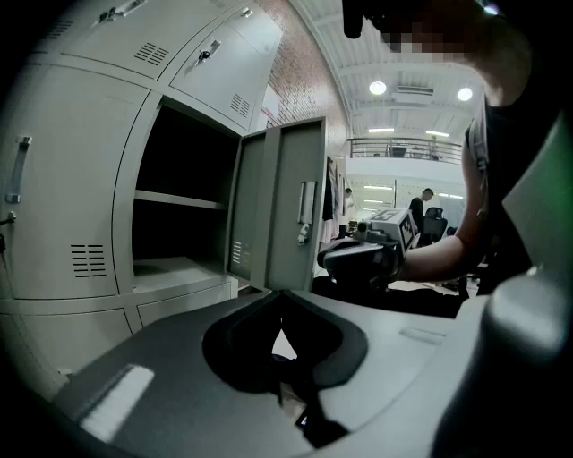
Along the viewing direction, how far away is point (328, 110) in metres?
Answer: 2.09 metres or so.
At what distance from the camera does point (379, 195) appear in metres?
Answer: The camera is 3.33 metres from point (379, 195).
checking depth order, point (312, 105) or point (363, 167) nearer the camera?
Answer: Point (312, 105), by the look of it.
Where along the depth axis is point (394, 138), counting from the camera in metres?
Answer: Approximately 2.98 metres.
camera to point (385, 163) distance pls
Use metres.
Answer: The depth is 3.11 metres.
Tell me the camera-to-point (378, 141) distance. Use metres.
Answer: Around 3.27 metres.
